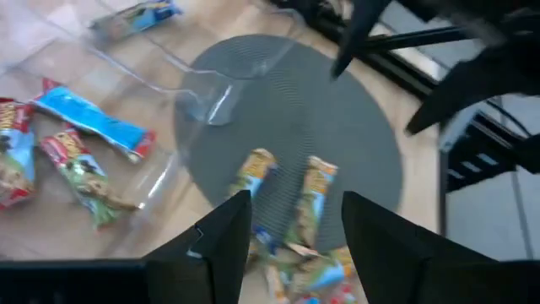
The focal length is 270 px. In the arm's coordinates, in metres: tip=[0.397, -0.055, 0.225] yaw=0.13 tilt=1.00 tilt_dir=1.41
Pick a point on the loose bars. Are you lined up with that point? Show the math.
Loose bars: pixel (253, 172)
Where the gripper would land if it went straight down: (193, 283)
Offset right in the picture ≈ 0.049 m
Offset up in the picture ≈ 0.126 m
Picture right, in the arm's axes = (cos(yaw), sin(yaw)) = (cos(0.13), sin(0.13)) = (0.992, 0.130)
Picture up, in the arm's axes = (-sin(yaw), cos(yaw)) = (-0.130, 0.992)
Move = offset right · picture right + offset up · picture up = 0.049 · (0.992, 0.130) + 0.126 · (-0.130, 0.992) = (0.032, 0.131) m
New position = tip + move = (0.397, -0.055) + (0.032, 0.131) = (0.429, 0.076) m
Length of the move = √(0.032² + 0.131²) = 0.135 m
Lined up (within 0.02 m)? 0.135 ≥ 0.02, so no
